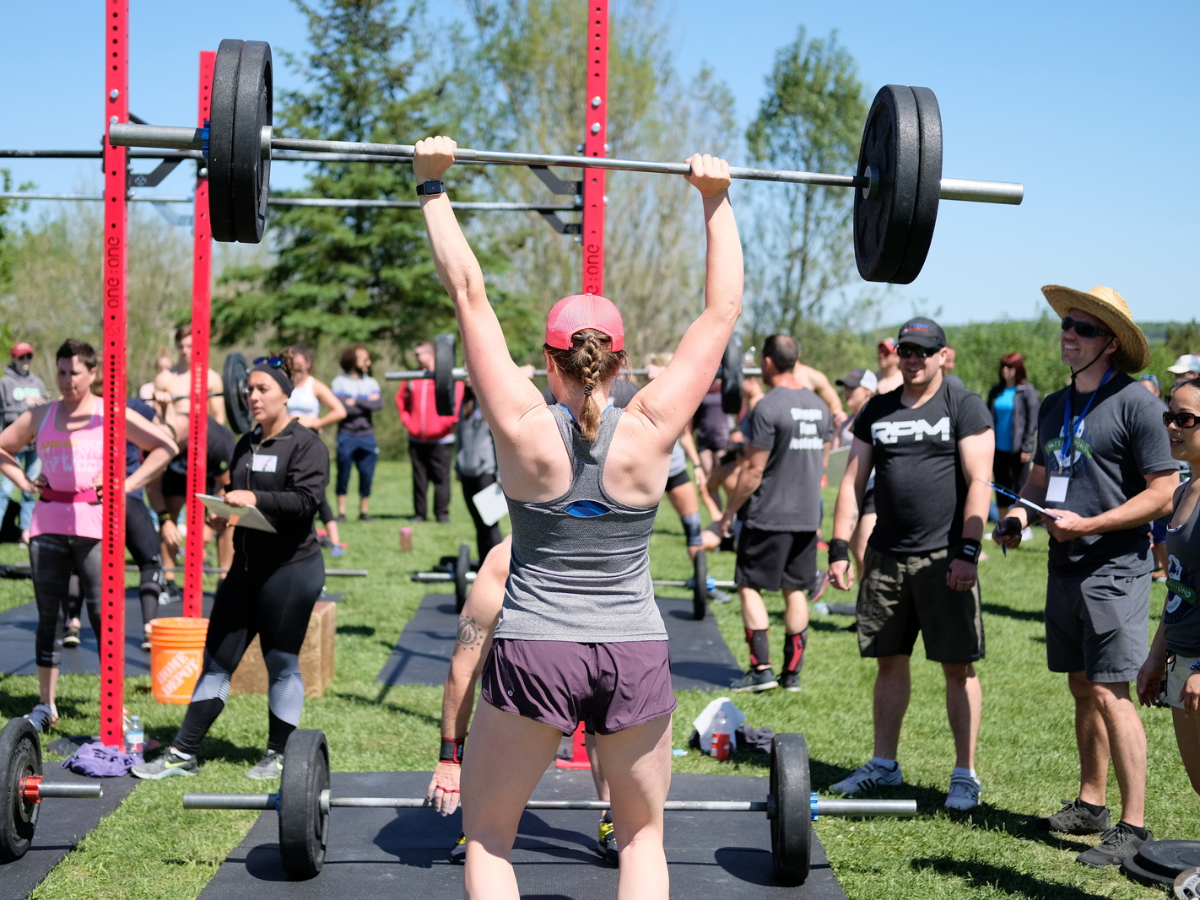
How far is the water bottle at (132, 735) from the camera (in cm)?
502.7
